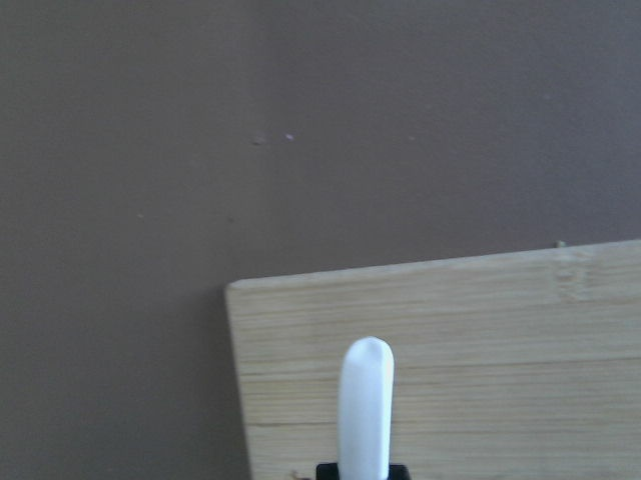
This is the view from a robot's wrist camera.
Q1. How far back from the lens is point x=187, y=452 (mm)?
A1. 268 mm

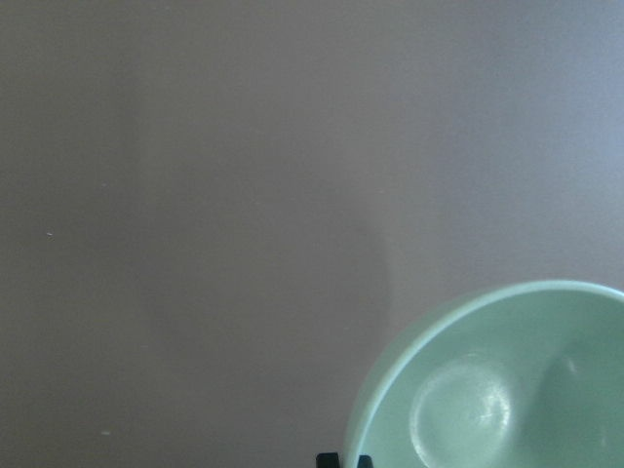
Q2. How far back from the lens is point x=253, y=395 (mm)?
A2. 251 mm

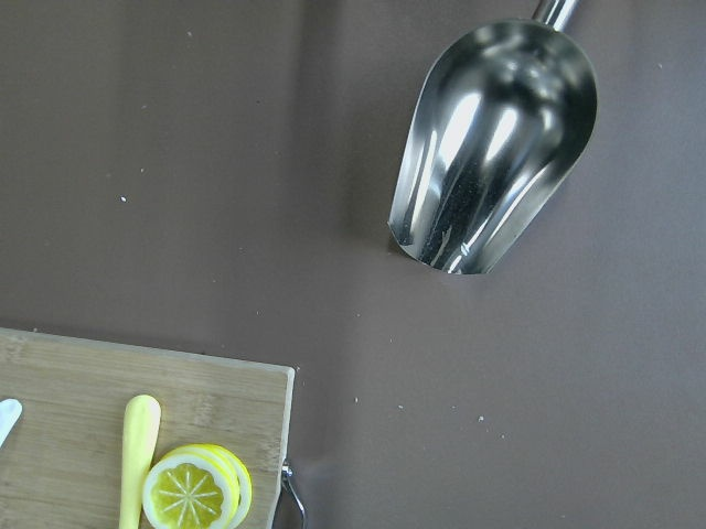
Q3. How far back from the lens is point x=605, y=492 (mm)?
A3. 322 mm

